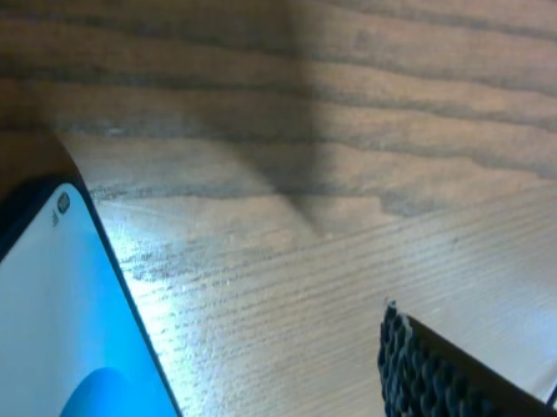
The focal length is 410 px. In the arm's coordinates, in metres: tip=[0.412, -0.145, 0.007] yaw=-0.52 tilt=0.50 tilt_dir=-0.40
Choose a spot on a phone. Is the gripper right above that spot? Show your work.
Phone: at (14, 340)
Where the gripper would land: (200, 294)
Gap right in the image ~ -0.042 m
Gap up in the image ~ 0.025 m (measured parallel to the ground, though from here the point appears below the landing spot)
Image right, in the arm's axes = (cos(yaw), sin(yaw)) = (cos(-0.52), sin(-0.52)) = (0.868, -0.497)
Image up, in the arm's axes = (-sin(yaw), cos(yaw)) = (0.497, 0.868)
Move = gap right * image right + gap up * image up = -0.042 * (0.868, -0.497) + 0.025 * (0.497, 0.868) = (-0.024, 0.043) m
New position = tip + move = (0.412, -0.145) + (-0.024, 0.043) = (0.388, -0.102) m
Length of the move = sqrt((-0.024)**2 + 0.043**2) = 0.049 m
Lined up (within 0.02 m)? 0.049 >= 0.02, so no
